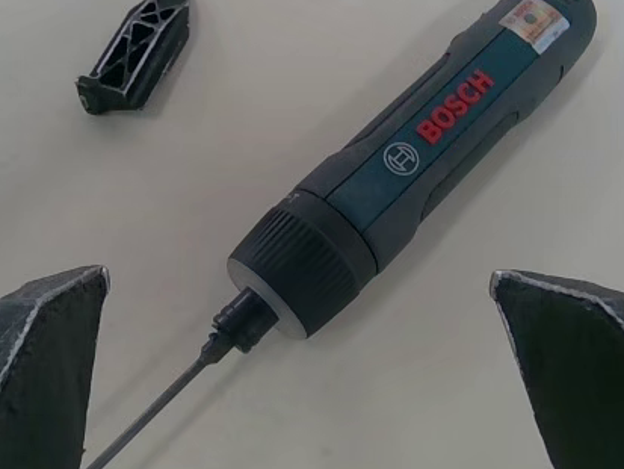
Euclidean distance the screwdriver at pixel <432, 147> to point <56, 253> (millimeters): 134
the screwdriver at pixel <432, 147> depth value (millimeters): 190
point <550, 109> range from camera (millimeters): 227
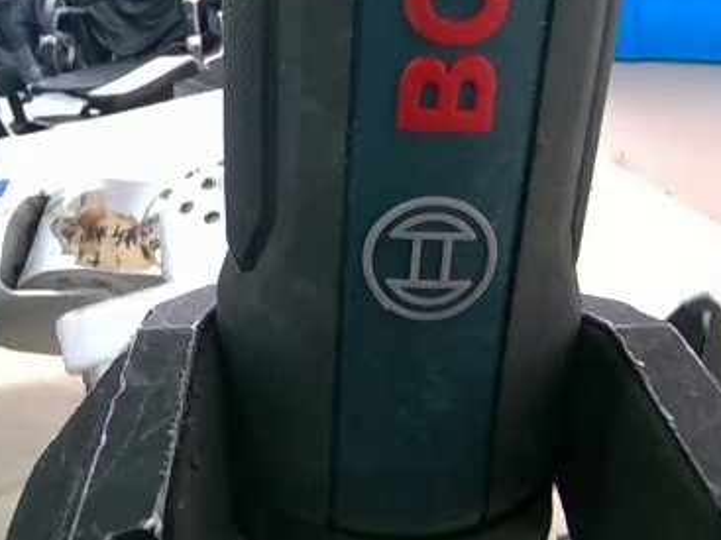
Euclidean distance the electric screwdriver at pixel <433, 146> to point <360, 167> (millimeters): 6
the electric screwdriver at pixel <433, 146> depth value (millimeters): 62
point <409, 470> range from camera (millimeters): 74
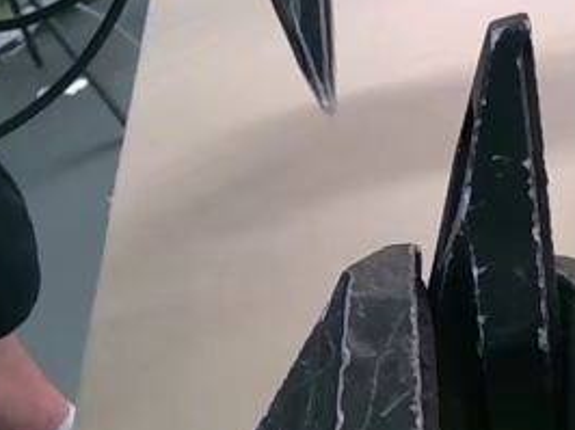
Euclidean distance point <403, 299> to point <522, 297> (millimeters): 11
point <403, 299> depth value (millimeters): 74
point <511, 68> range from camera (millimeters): 85
